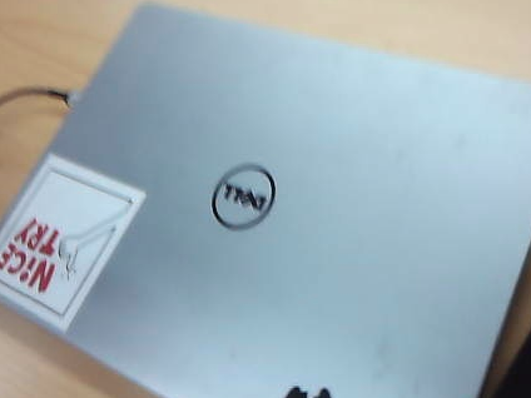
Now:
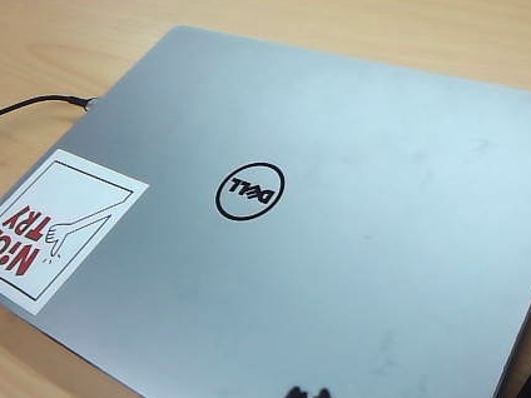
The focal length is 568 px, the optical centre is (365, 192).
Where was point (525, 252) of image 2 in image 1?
[502, 254]
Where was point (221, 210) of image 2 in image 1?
[218, 219]
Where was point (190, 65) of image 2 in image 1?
[166, 54]
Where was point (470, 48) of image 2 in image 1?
[445, 17]
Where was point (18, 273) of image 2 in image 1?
[40, 289]
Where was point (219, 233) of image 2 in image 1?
[219, 242]
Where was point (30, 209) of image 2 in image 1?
[37, 222]
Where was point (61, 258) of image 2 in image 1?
[78, 273]
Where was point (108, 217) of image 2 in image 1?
[113, 229]
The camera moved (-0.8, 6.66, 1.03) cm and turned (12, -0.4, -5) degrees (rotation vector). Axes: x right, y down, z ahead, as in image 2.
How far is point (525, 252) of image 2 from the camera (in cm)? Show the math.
Match in image 1: (502, 254)
Lens distortion: small
Corrected for the turn = (502, 254) rotated by (-12, 0.4, 5) degrees = (501, 392)
Shift in y = 392 - 252 = 140 px
Pixels from centre = 392 - 192 = 200 px
Depth = (focal length * move down - pixels from centre * move ahead) / shift = (568 * 6.66 - 200 * 1.03) / 140 = (3782.88 - 206) / 140 = 3576.88 / 140 = 25.5 cm
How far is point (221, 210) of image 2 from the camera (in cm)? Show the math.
Match in image 1: (218, 219)
Lens distortion: small
Corrected for the turn = (218, 219) rotated by (-12, 0.4, 5) degrees = (211, 328)
Shift in y = 328 - 210 = 118 px
Pixels from centre = 328 - 192 = 136 px
Depth = (focal length * move down - pixels from centre * move ahead) / shift = (568 * 6.66 - 136 * 1.03) / 118 = (3782.88 - 140.08) / 118 = 3642.8 / 118 = 30.9 cm
